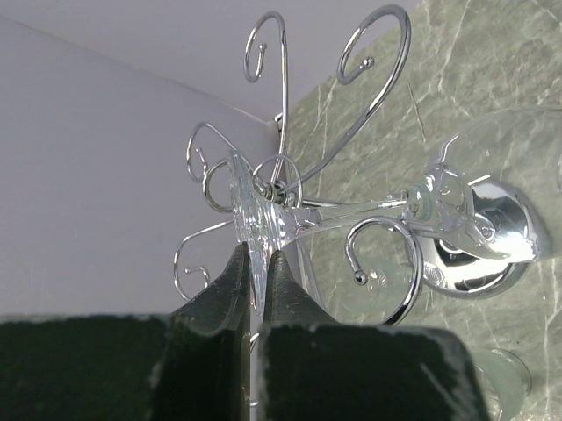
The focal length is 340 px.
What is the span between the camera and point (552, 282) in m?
0.363

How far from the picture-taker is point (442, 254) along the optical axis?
436 millimetres

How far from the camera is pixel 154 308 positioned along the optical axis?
48.5 centimetres

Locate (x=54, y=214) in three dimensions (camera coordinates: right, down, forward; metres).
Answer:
(-0.293, 0.002, 0.443)

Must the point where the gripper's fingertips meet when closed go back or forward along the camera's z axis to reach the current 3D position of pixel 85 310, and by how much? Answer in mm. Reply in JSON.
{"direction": "forward", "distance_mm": 276}

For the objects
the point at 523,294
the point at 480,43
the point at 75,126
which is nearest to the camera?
the point at 523,294

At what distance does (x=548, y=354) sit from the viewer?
1.173 feet

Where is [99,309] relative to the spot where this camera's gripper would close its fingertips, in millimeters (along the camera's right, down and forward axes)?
(-225, 106, 288)

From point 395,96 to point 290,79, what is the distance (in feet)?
0.739

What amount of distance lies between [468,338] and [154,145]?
1.786 ft

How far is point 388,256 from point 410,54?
0.317m

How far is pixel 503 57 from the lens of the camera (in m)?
0.431

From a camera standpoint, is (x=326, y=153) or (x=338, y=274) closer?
(x=338, y=274)

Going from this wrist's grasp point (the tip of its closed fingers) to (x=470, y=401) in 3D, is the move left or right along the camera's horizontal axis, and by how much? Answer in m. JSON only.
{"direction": "right", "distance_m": 0.023}

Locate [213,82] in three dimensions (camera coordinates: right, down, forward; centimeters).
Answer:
(-12.9, -25.4, 67.0)

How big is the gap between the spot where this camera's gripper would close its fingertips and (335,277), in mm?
457

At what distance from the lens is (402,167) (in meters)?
0.519

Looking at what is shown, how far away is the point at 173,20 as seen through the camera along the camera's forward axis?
1.751ft

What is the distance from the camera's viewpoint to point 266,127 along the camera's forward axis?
80.1cm

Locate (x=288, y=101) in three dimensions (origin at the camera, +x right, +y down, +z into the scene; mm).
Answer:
(18, -235, 724)

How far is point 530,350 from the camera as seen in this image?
1.211 feet

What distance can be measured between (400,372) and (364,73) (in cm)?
64.0

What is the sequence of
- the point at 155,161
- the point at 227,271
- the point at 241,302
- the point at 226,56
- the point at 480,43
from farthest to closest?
1. the point at 226,56
2. the point at 155,161
3. the point at 480,43
4. the point at 227,271
5. the point at 241,302

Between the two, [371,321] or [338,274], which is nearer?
[371,321]

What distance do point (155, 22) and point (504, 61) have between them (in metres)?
0.501

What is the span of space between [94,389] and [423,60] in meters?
0.593
